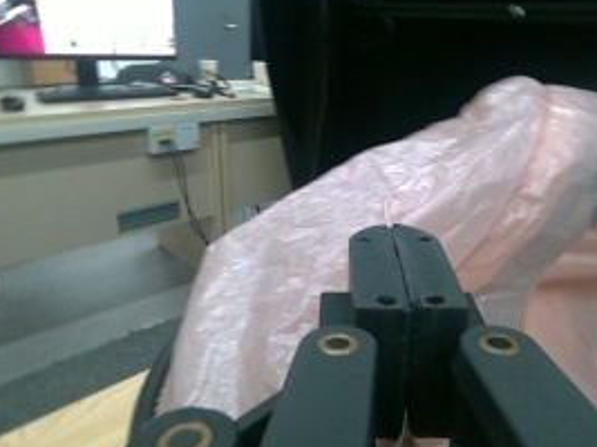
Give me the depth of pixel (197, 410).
around 0.06 meters

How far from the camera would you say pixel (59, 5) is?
around 1.64 meters

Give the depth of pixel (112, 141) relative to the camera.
around 1.51 meters

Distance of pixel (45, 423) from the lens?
around 0.52 meters

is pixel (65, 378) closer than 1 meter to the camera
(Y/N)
N

